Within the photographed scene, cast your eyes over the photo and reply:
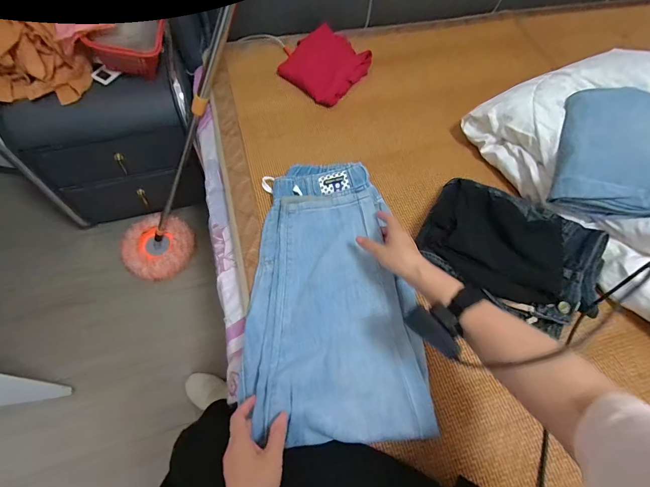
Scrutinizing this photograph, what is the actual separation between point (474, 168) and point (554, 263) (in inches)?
10.04

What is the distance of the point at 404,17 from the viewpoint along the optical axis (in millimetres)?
1111

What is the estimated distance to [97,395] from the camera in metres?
0.971

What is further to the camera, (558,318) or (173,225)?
(173,225)

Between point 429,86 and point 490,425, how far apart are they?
723 mm

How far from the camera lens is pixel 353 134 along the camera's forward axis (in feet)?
2.374

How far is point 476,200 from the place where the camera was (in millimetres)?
562

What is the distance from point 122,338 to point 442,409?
97.7 cm

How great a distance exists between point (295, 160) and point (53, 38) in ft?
2.133

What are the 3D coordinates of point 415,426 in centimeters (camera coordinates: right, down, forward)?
(11.9, 24.1, 44.1)

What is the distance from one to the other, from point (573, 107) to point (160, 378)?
4.157ft

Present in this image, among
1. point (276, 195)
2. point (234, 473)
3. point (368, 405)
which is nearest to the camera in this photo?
point (234, 473)

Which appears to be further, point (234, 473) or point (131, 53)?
point (131, 53)

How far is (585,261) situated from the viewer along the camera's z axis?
0.522 meters

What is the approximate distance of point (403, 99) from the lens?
2.586 feet

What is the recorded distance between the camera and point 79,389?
0.946m

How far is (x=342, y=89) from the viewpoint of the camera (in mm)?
763

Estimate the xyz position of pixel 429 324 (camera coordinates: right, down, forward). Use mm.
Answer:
(122, 94, 391)

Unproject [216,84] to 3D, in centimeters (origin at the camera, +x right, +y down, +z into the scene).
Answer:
(-24.1, -35.3, 74.5)

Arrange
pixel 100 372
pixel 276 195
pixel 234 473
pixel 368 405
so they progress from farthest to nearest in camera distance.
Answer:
pixel 100 372 > pixel 276 195 > pixel 368 405 > pixel 234 473

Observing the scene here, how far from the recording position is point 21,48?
769 mm

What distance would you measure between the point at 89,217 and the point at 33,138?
0.261 metres

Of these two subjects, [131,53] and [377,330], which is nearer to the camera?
[377,330]
